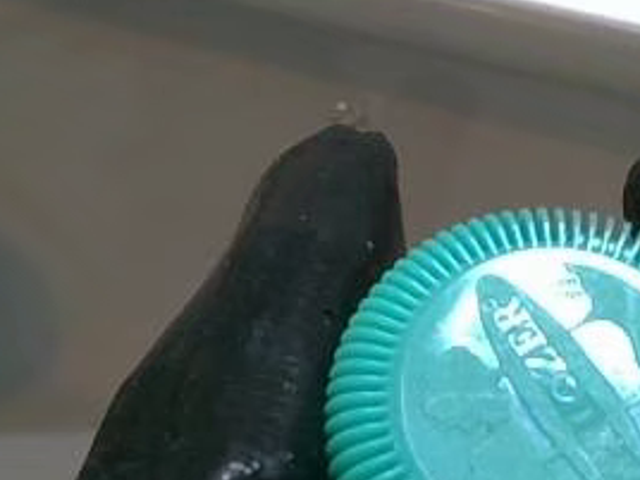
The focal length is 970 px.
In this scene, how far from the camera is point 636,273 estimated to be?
2.67 inches

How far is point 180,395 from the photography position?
66mm

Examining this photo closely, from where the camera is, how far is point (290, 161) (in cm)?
9.1

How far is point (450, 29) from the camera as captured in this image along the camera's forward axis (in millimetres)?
137

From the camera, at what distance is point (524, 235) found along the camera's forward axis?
0.072 m

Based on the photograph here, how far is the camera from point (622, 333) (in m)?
0.066

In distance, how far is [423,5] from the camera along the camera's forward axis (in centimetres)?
13.7

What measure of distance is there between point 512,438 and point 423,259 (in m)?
0.014

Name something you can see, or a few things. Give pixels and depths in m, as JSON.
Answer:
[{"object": "teal cap", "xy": [564, 421], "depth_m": 0.064}]

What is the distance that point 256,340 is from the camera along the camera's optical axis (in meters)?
0.068

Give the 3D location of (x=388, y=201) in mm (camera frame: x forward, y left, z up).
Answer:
(88, -6, 4)

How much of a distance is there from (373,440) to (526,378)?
0.036 ft

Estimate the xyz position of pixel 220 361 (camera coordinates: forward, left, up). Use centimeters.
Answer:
(6.7, 0.6, -0.8)
